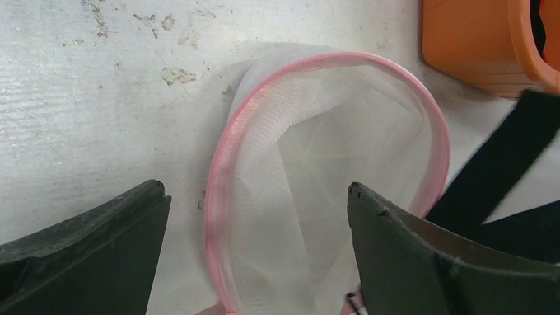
Q1. How far left/right must the TCP travel to sit in line with the orange plastic bin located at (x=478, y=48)?
A1. 186 mm to the right

Q2. If you want to line up with the laundry bag located at (x=282, y=234), is it a left or a right move?
A2. Right

Q3. gripper pushed 80 mm where it points... still short of the orange plastic bin?
A3. Yes

